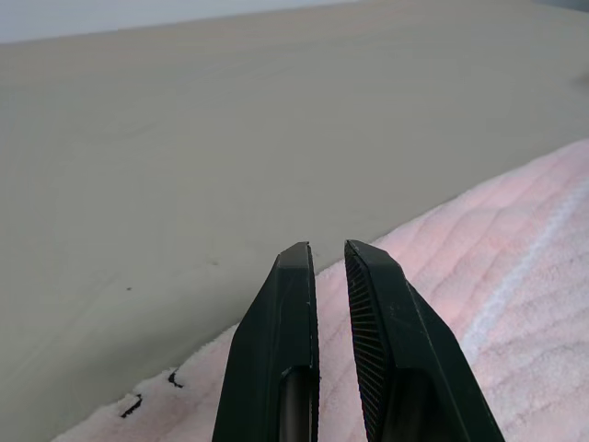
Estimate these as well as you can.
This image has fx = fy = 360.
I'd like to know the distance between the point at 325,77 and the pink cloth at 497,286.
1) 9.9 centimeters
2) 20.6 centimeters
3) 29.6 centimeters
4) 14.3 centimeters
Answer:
3) 29.6 centimeters
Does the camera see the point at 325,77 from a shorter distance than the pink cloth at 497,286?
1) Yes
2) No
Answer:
2) No
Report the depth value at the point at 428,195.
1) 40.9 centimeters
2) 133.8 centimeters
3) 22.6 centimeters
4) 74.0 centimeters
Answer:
3) 22.6 centimeters
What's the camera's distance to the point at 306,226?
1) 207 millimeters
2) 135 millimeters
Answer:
1) 207 millimeters
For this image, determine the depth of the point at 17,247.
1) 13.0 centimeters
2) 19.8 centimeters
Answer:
2) 19.8 centimeters
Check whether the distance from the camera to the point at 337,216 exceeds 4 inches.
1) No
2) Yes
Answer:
2) Yes
